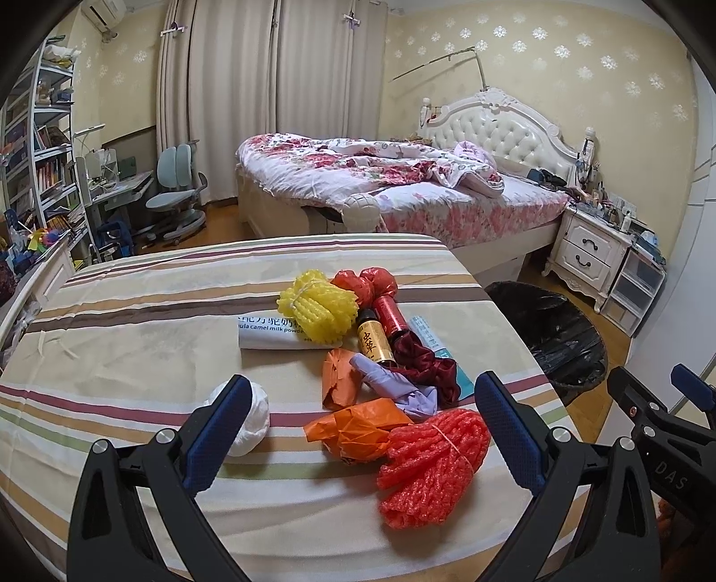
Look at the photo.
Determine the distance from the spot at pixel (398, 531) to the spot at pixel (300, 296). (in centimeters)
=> 19.9 cm.
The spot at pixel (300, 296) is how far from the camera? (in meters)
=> 0.236 m.
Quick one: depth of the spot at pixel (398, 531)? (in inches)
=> 4.8 in.
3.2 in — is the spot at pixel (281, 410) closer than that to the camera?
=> No.
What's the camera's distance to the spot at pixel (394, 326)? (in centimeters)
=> 24.4 cm.
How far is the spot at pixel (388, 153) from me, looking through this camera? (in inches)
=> 46.3 in.
